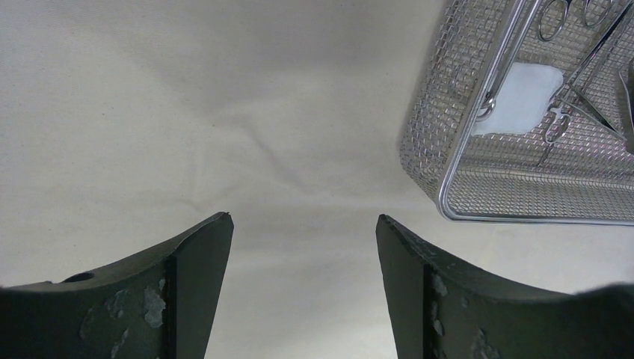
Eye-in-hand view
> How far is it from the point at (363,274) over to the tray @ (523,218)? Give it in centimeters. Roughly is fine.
About 15 centimeters.
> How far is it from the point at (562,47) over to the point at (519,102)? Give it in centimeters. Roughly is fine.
About 5 centimeters.
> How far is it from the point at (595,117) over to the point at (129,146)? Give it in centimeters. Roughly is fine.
About 38 centimeters.
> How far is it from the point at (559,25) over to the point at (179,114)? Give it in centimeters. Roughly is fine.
About 27 centimeters.
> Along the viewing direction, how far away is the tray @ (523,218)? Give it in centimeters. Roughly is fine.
The camera is 23 centimeters from the tray @ (523,218).
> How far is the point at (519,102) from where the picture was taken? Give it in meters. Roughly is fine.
Depth: 0.24 meters.
